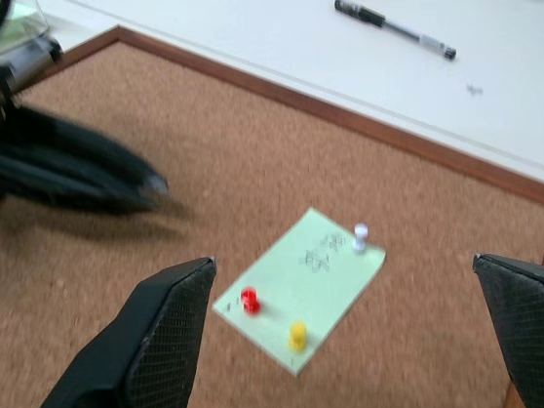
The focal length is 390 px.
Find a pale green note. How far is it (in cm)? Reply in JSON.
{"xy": [310, 275], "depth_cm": 18.6}
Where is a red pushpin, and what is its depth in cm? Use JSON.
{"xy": [248, 297], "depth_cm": 16.9}
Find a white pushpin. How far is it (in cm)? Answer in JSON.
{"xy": [361, 228], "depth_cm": 18.7}
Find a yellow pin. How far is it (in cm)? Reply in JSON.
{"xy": [297, 329], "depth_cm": 15.6}
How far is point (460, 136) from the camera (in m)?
0.277
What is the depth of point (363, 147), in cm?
24.3
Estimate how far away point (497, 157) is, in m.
0.259
